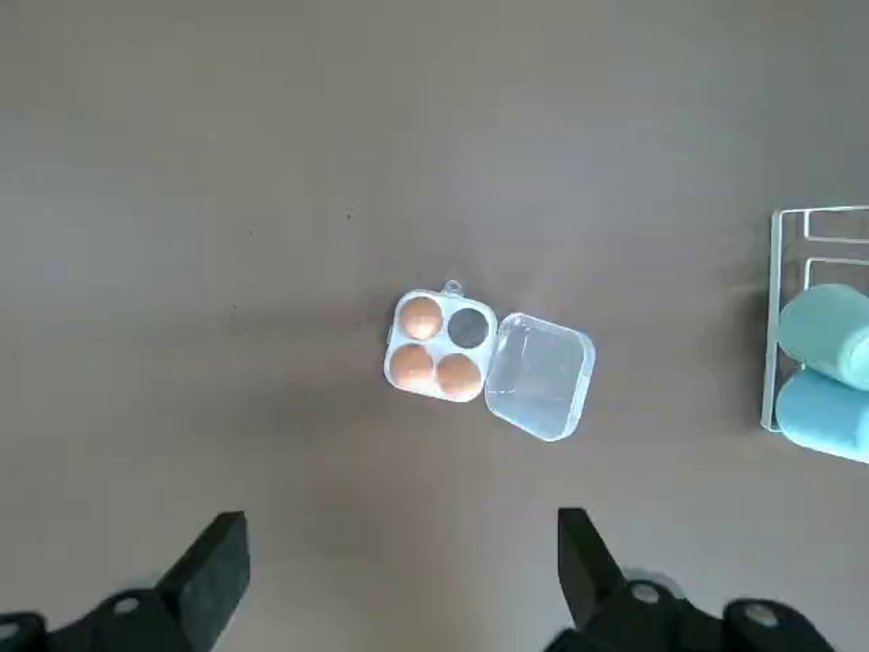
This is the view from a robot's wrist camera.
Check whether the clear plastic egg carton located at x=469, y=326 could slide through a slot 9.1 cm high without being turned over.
Yes
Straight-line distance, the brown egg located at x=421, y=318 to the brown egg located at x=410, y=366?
4.8 cm
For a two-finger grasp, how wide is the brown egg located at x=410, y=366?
4.0 cm
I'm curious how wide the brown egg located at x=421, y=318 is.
4.1 cm
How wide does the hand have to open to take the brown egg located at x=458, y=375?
3.8 cm
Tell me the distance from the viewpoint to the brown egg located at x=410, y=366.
49.6 cm
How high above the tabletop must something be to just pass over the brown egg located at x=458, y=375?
6.5 cm
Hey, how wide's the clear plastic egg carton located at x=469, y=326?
10.1 cm
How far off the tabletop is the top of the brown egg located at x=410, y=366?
6.4 cm
